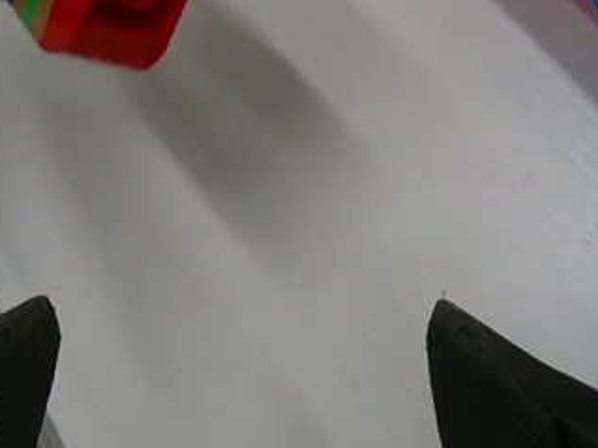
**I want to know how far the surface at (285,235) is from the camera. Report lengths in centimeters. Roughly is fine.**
35 centimeters.

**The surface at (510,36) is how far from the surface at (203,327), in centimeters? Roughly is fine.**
20 centimeters.

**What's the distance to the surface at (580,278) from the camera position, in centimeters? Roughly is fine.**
28 centimeters.

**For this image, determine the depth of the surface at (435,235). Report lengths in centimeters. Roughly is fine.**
31 centimeters.

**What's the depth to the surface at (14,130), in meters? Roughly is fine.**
0.46 meters.

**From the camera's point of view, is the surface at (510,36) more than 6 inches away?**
Yes.

